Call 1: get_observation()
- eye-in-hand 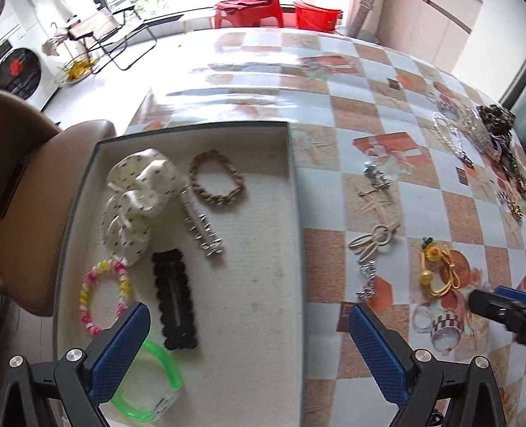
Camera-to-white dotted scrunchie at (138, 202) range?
The estimated depth of the white dotted scrunchie at (138, 202) from the camera is 158 millimeters.
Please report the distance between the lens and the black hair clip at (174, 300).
The range from the camera to the black hair clip at (174, 300) is 170 millimeters.
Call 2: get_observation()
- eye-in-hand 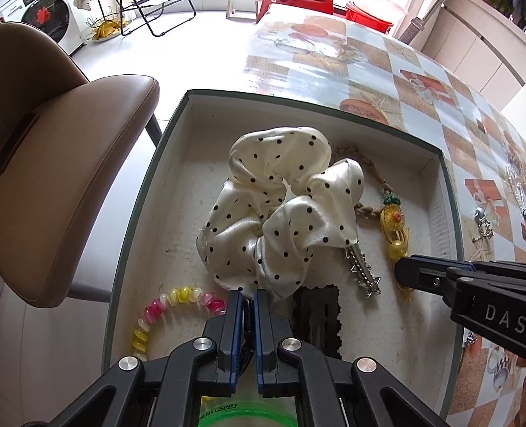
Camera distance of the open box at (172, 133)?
Along the camera's viewing axis, the open box at (172, 133) is 140 millimeters out.
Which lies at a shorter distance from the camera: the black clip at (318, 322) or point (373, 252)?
Of the two, the black clip at (318, 322) and point (373, 252), the one nearest the camera is the black clip at (318, 322).
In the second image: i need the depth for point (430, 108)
Measured from the camera, point (430, 108) is 234 millimeters away.
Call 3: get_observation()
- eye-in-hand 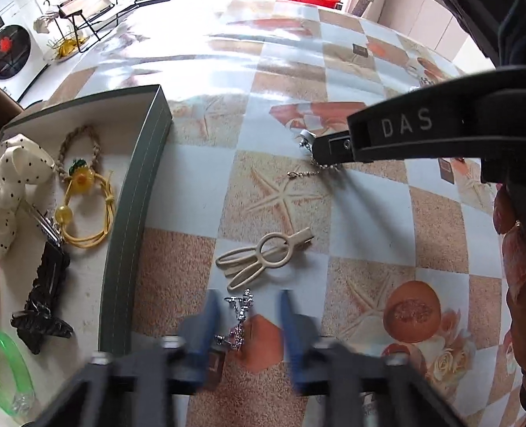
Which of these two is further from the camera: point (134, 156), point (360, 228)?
Comparing point (360, 228) and point (134, 156), the more distant object is point (360, 228).
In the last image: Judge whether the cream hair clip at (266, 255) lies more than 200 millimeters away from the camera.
No
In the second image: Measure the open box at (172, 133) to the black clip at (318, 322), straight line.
The open box at (172, 133) and the black clip at (318, 322) sit about 144 millimeters from each other.
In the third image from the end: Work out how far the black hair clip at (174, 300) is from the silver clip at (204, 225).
Between the black hair clip at (174, 300) and the silver clip at (204, 225), the distance is 67 millimeters.
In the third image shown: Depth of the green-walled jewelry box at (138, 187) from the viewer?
The distance between the lens and the green-walled jewelry box at (138, 187) is 122 millimeters.
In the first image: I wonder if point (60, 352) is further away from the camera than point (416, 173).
No
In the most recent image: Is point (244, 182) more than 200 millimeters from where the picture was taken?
No
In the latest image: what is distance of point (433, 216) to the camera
The camera is separated from point (433, 216) by 153 millimeters.
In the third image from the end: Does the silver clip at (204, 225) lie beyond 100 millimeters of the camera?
Yes
